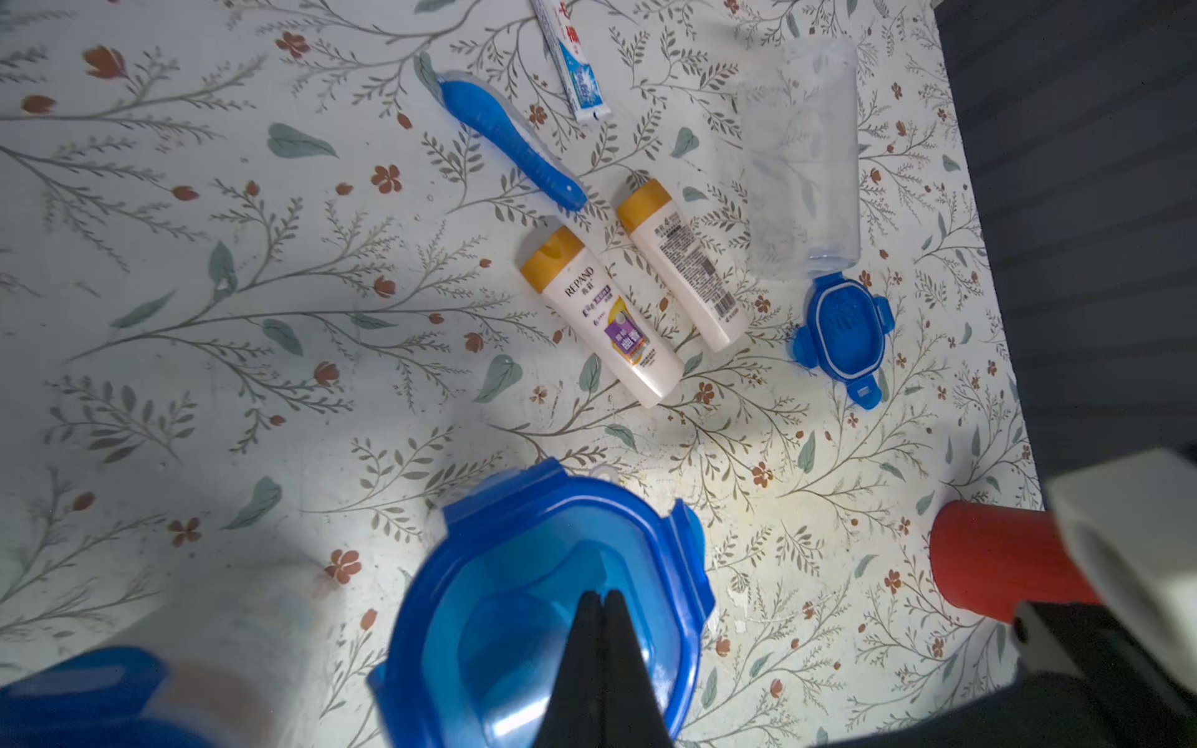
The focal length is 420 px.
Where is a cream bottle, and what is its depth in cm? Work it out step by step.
Location: (563, 271)
Edge pixels: (541, 246), (671, 390)
Apparent size = sqrt((671 - 541)^2 + (390 - 246)^2) = 194 px
True size ≈ 11.7 cm
Distance from the camera = focal length * true size / apparent size = 420 * 11.7 / 194 = 25.3 cm
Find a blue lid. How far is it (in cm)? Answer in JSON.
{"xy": [850, 318], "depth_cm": 37.2}
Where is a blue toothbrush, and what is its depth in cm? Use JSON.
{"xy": [475, 102], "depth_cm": 24.8}
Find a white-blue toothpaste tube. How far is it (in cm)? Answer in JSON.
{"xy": [558, 29], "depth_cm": 27.9}
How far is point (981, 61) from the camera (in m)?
0.495
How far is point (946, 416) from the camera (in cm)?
40.8
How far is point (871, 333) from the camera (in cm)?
37.7
